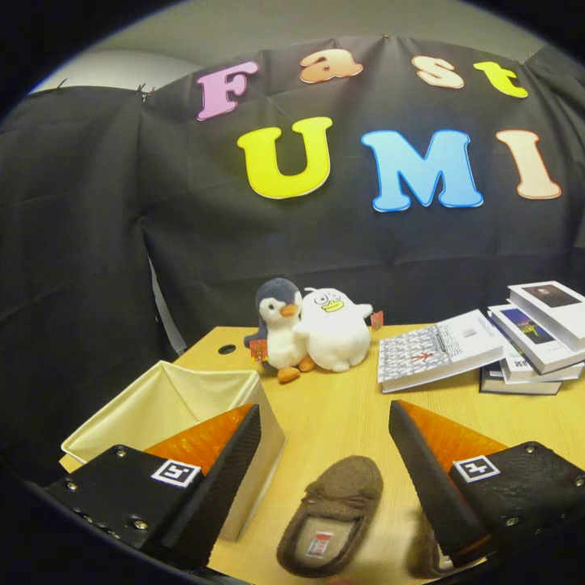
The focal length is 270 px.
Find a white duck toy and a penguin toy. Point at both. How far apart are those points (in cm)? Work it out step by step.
White duck toy: at (333, 329), depth ≈ 54.5 cm
Penguin toy: at (279, 327), depth ≈ 55.5 cm
Offset across the image ≈ 11.3 cm
Depth offset = 55.5 − 54.5 = 1.0 cm
Straight-line distance = √(offset across the image² + depth offset²) = √(11.3² + 1.0²) = 11.3 cm
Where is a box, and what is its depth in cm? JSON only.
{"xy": [179, 398], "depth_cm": 36.9}
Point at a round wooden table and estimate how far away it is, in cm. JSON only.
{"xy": [349, 414], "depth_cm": 43.5}
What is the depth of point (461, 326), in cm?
51.7
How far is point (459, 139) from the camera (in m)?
0.60
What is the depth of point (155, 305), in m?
0.98
